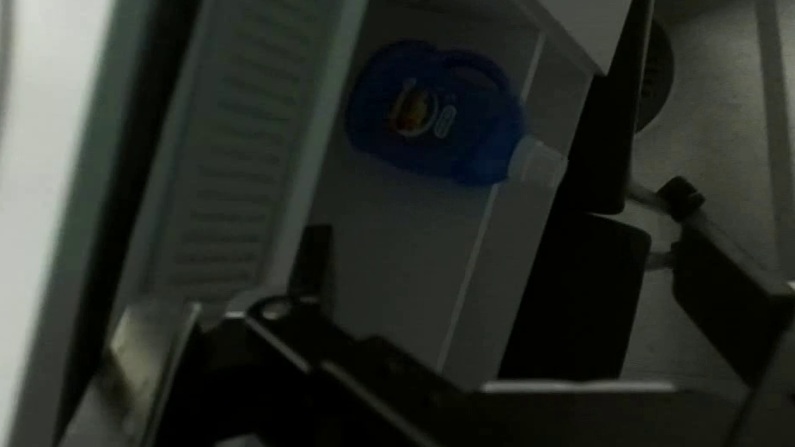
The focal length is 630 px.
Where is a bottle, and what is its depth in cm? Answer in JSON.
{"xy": [436, 119], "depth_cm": 34.4}
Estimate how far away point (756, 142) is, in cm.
87.2
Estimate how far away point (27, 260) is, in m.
0.133
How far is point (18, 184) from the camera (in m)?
0.137
